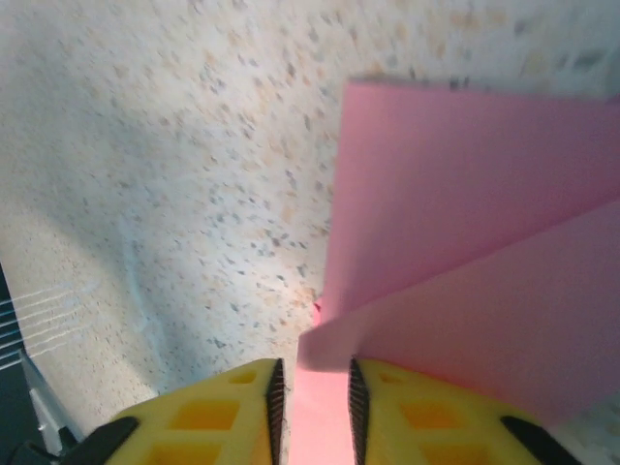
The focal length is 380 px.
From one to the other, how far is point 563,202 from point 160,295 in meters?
0.177

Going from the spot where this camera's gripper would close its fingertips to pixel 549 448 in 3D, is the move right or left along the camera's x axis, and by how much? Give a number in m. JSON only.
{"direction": "right", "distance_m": 0.033}

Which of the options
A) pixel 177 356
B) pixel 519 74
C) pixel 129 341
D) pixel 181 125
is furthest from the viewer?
pixel 129 341

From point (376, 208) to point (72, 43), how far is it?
0.188 metres

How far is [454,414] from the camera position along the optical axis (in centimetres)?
6.7

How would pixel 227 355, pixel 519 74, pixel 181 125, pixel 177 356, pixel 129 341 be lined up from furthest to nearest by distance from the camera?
1. pixel 129 341
2. pixel 177 356
3. pixel 227 355
4. pixel 181 125
5. pixel 519 74

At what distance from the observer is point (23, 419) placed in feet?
2.168

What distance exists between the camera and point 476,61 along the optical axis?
0.069m

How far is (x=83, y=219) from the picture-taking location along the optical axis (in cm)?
24.1

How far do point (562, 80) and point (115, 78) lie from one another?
0.169m

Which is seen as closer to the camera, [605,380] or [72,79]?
[605,380]

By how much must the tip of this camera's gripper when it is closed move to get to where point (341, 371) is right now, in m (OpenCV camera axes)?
(0.007, 0.002, 0.011)

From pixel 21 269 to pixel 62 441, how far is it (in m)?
0.238

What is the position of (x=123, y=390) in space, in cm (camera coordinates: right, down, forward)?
(-13.9, 11.4, 27.8)

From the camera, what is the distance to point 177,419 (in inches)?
2.66

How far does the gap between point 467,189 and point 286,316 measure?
0.245 feet

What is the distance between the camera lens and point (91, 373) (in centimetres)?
33.2

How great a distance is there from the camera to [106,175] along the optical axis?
19.9 centimetres

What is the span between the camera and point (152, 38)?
5.42 inches

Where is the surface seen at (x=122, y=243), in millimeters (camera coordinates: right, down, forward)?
(-104, 4, 207)

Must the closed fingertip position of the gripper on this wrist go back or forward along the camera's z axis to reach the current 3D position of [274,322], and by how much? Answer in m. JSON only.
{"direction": "forward", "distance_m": 0.038}

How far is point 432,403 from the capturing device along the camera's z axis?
70 millimetres

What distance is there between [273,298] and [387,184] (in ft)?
0.203

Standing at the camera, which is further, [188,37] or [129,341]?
[129,341]

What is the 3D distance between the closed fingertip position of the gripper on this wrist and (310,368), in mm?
20

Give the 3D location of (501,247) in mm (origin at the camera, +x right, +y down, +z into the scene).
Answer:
(36, 2, 71)

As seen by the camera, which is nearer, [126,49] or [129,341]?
[126,49]
